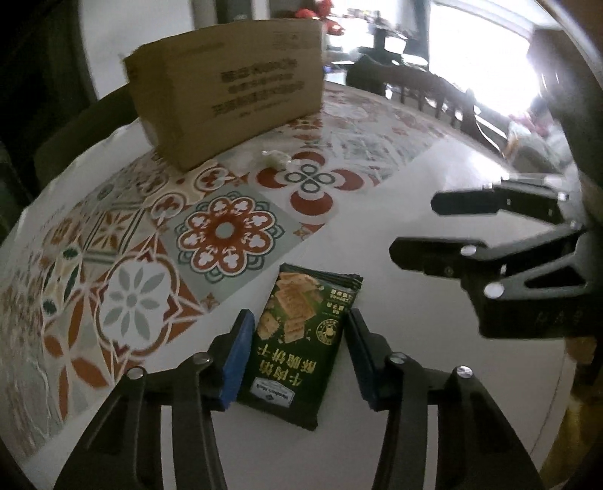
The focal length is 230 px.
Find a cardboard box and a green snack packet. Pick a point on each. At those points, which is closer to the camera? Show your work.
Cardboard box: at (208, 89), depth ≈ 16.8 cm
Green snack packet: at (296, 341), depth ≈ 11.2 cm
Depths: 11.2 < 16.8
Closer to the camera: green snack packet
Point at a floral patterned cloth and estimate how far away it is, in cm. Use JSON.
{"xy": [126, 267], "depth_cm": 15.2}
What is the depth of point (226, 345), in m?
0.087
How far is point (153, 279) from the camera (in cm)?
14.6
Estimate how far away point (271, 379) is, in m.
0.103
